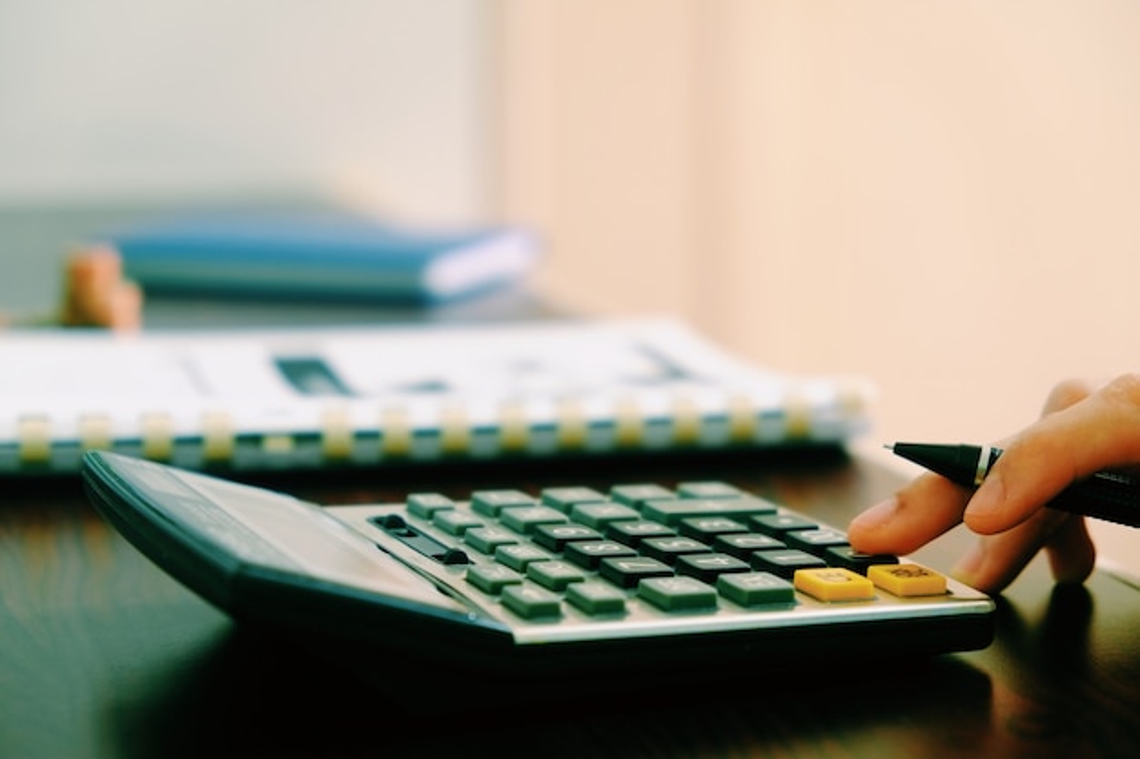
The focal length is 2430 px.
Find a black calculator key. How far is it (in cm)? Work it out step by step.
Pixel: (703, 508)
Endpoints: (641, 512), (774, 506)
Size in the image = sqrt((774 - 641)^2 + (512 - 506)^2) = 133 px
True size ≈ 3.0 cm
Distance from the camera = focal length * true size / size in the image = 2430 * 3.0 / 133 = 54.8 cm
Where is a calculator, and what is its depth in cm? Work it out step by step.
Pixel: (541, 576)
Endpoints: (90, 495), (993, 612)
Size in the image = sqrt((993 - 90)^2 + (612 - 495)^2) = 911 px
True size ≈ 17.6 cm
Distance from the camera = focal length * true size / size in the image = 2430 * 17.6 / 911 = 46.9 cm
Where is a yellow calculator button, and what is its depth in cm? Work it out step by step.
Pixel: (834, 585)
Endpoints: (794, 579), (873, 590)
Size in the image = sqrt((873 - 794)^2 + (590 - 579)^2) = 80 px
True size ≈ 1.5 cm
Distance from the camera = focal length * true size / size in the image = 2430 * 1.5 / 80 = 45.6 cm
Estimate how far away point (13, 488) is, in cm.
64.0
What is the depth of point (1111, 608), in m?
0.529
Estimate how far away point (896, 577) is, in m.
0.482
